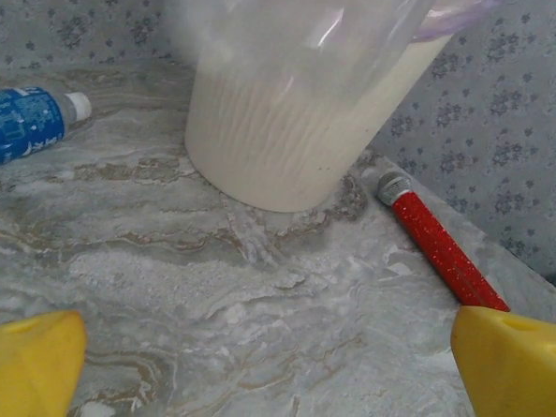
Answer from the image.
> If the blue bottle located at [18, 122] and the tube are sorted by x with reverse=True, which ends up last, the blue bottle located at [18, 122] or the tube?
The blue bottle
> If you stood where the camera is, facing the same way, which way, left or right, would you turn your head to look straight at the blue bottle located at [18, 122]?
Left
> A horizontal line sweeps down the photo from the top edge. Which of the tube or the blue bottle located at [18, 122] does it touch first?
The blue bottle
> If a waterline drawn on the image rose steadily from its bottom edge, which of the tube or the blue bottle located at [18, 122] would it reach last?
The blue bottle
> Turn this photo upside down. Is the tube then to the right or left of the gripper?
Left
